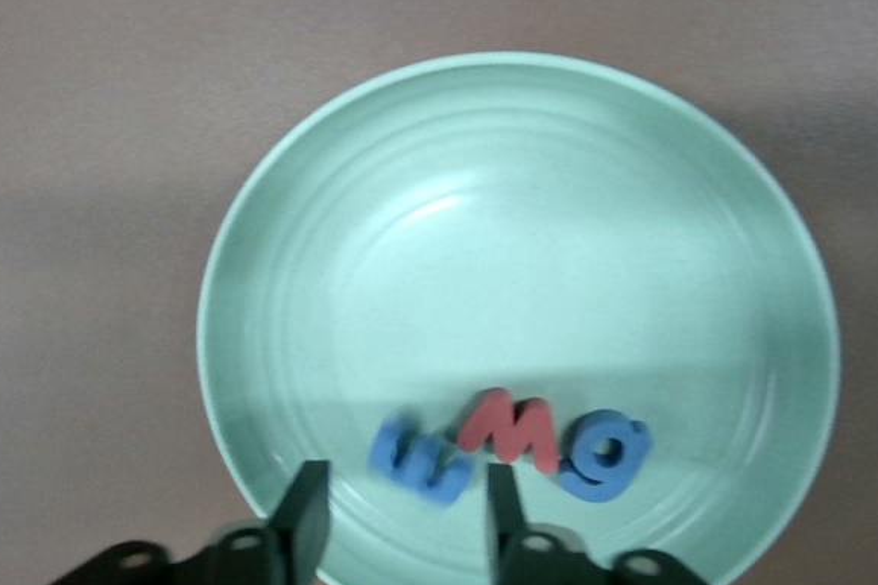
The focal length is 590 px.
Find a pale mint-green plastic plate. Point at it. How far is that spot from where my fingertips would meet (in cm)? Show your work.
Where the fingertips would meet: pixel (406, 513), depth ≈ 16.4 cm
Pale mint-green plastic plate: pixel (515, 301), depth ≈ 20.1 cm
Ahead = object depth - fingertip depth = 20.1 - 16.4 = 3.7 cm
Right of the fingertips ≈ 3.5 cm
Down from the fingertips ≈ -5.8 cm
Distance = √(ahead² + right² + down²) = √(3.7² + 3.5² + (-5.8)²) = 7.7 cm
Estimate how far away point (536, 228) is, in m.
0.194
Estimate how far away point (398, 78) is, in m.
0.166
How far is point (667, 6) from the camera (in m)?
0.175
